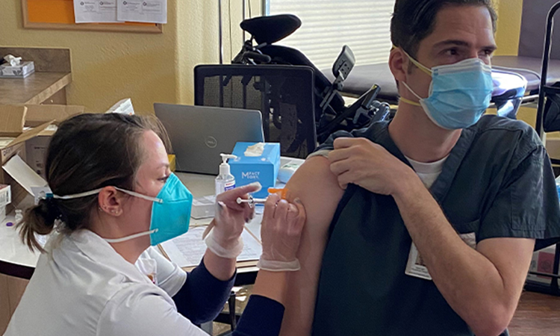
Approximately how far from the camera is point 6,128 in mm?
1938

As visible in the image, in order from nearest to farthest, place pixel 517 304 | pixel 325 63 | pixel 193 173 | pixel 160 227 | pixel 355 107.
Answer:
pixel 517 304, pixel 160 227, pixel 193 173, pixel 355 107, pixel 325 63

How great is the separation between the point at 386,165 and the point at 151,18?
2.20 m

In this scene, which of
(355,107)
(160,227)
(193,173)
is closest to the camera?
(160,227)

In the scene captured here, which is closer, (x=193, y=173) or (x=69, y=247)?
(x=69, y=247)

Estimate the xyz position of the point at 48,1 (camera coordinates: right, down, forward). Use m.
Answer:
(-1.15, -0.83, 3.06)

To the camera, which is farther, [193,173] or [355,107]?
[355,107]

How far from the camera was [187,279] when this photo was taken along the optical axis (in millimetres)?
1478

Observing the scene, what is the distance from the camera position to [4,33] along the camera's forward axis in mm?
3154

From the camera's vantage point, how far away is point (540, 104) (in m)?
2.82

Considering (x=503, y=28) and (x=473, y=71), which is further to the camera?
(x=503, y=28)

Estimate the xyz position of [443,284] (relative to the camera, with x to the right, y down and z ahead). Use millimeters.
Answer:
(281, 199, 1059)

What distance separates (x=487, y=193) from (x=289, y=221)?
1.24 ft

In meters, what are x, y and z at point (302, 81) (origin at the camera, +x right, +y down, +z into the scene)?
(0.09, -0.36, 2.54)

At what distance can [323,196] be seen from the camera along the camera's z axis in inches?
47.8

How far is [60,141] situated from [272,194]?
427 millimetres

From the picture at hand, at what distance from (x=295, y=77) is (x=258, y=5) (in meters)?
1.19

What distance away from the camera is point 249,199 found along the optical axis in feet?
4.63

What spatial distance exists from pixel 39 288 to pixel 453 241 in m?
0.75

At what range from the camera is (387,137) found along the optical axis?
4.11ft

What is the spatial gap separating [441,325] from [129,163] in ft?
2.20

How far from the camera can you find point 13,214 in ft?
6.01

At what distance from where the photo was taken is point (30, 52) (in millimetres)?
3174
